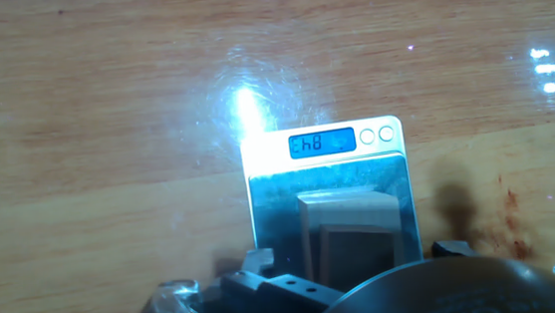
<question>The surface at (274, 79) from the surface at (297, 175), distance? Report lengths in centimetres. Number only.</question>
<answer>6.8</answer>
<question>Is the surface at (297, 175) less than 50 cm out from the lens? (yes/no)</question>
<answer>Yes</answer>
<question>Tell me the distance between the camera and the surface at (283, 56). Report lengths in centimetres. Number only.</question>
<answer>30.4</answer>
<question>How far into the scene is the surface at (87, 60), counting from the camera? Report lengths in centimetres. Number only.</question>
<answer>30.0</answer>
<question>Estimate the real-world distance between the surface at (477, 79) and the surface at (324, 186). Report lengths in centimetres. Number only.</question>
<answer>13.0</answer>
